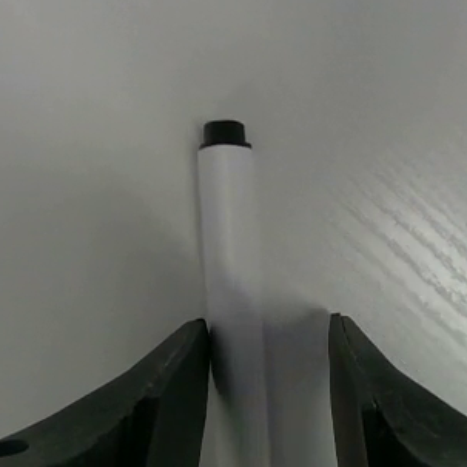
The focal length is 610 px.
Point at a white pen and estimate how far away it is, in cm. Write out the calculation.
Position in the image: (227, 176)
Edge pixels: (213, 369), (264, 367)
Size in the image = sqrt((264 - 213)**2 + (369 - 367)**2) = 51 px
Real size ~ 1.2 cm
Depth = focal length * real size / size in the image = 610 * 1.2 / 51 = 14.4 cm
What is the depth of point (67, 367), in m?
0.147
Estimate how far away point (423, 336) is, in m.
0.152
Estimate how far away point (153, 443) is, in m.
0.089
